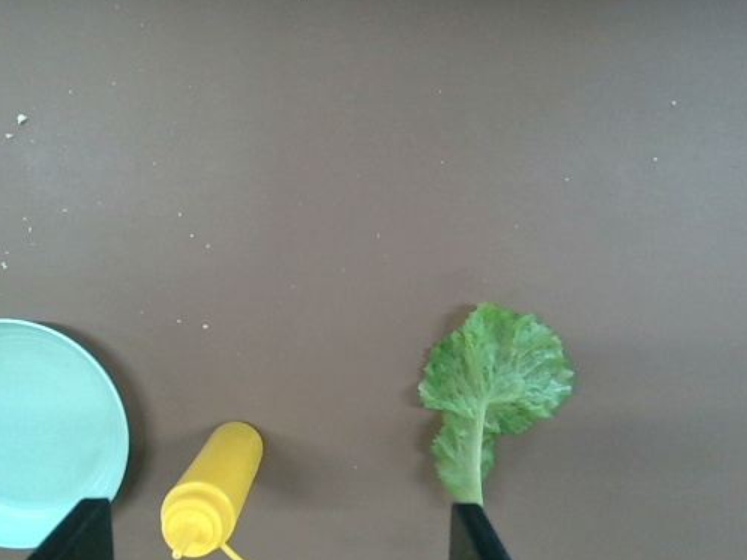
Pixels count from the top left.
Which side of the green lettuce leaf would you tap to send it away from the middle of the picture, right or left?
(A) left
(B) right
(A)
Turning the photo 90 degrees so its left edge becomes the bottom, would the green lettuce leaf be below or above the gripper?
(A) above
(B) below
(A)
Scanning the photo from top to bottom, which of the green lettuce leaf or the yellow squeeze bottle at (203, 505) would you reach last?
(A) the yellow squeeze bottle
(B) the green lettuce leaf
(A)
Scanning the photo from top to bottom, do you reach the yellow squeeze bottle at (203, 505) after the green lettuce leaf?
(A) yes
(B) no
(A)
